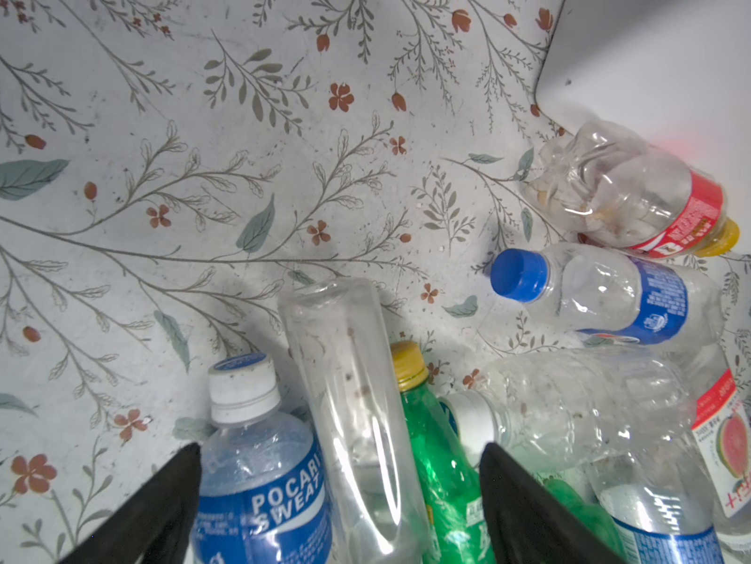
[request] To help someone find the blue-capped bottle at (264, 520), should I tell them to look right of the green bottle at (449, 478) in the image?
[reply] no
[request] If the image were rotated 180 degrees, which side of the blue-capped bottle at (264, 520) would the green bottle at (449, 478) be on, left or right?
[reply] left
